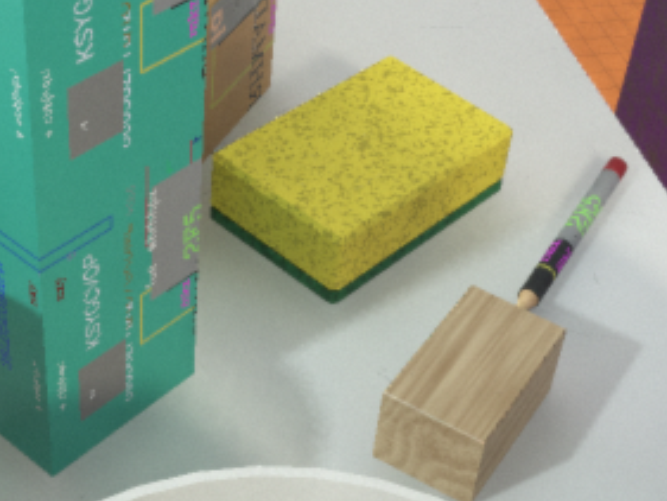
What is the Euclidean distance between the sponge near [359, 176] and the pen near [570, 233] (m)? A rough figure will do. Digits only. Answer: 0.09
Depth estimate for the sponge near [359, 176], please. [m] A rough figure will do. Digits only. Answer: 0.54
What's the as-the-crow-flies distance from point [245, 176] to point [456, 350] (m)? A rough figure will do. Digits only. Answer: 0.11
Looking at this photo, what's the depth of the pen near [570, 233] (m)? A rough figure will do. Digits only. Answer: 0.56
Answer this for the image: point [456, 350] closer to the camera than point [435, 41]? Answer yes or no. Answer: yes
